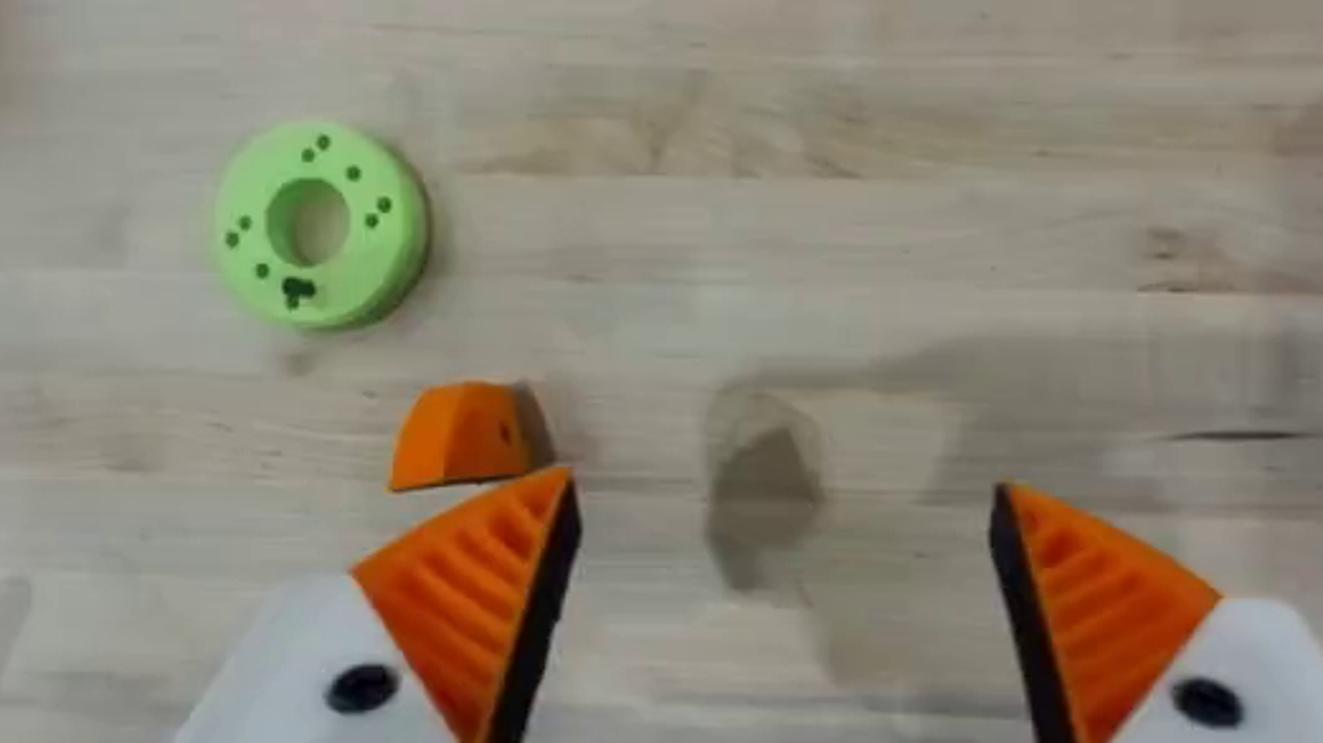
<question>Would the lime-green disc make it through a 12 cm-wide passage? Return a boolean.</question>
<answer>True</answer>
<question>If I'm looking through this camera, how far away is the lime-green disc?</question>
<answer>In this image, the depth of the lime-green disc is roughly 39.6 cm.</answer>
